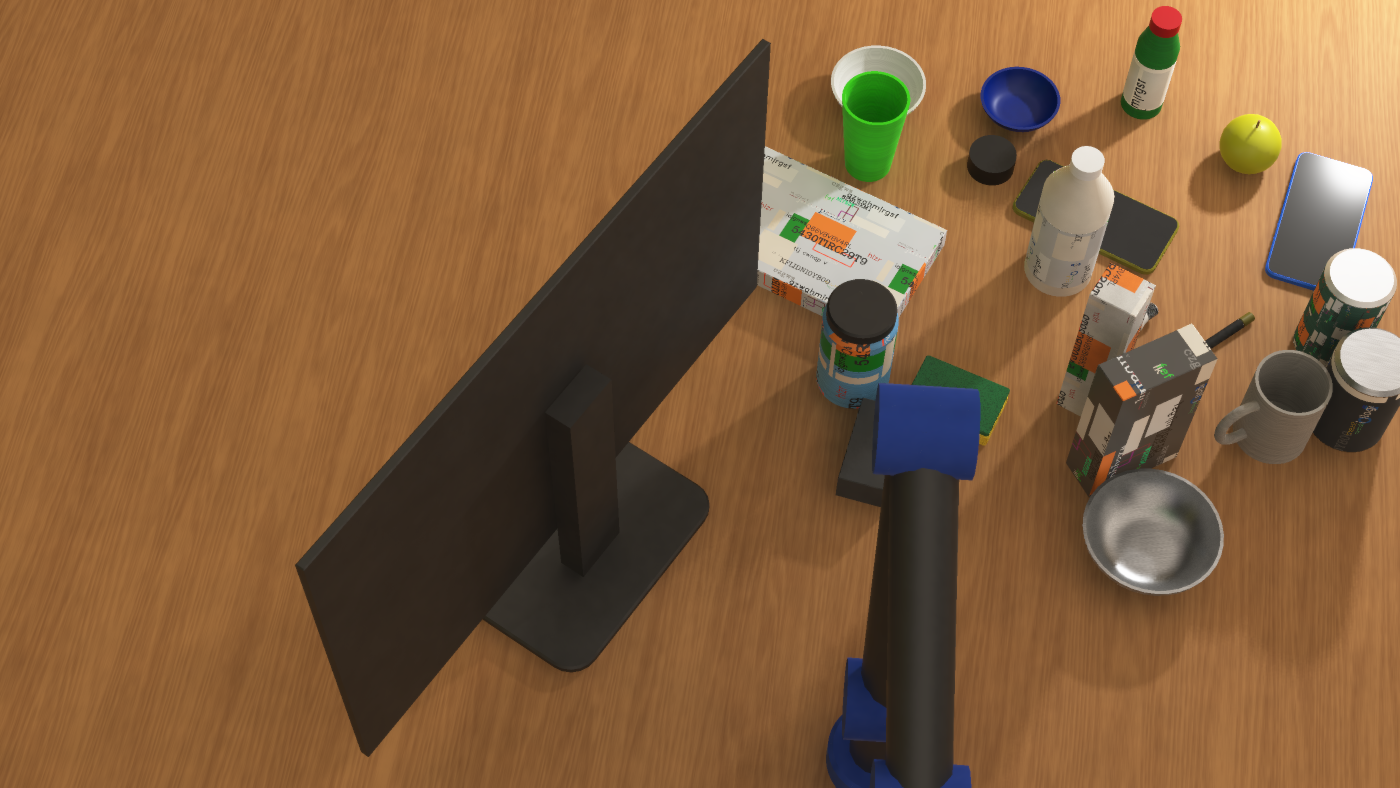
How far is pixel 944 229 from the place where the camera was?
81.85 inches

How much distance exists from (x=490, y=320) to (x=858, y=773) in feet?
1.908

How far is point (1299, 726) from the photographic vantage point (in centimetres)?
184.6

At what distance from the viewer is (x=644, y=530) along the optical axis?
192.6cm

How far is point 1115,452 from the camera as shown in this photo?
189.7 centimetres

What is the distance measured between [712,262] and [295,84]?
0.596 m

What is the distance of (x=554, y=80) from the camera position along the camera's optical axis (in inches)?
86.75

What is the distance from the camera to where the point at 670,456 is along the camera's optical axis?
1977 mm

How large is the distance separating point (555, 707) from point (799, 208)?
0.563m

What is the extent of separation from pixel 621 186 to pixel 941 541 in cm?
74.2

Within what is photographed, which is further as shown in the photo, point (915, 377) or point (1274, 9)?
point (1274, 9)

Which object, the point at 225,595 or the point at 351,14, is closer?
the point at 225,595

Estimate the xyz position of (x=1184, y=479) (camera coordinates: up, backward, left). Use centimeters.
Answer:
(-7.8, -192.8, -44.1)

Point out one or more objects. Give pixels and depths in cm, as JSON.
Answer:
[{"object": "box", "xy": [1105, 331], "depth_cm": 187.5}, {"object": "monitor", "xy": [542, 440], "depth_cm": 170.9}]

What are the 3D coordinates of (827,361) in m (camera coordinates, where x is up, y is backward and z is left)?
(0.030, -1.953, -0.118)

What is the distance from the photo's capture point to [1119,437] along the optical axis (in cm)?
187.2

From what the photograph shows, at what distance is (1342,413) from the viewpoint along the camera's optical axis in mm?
1935

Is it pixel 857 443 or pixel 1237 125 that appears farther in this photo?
pixel 1237 125
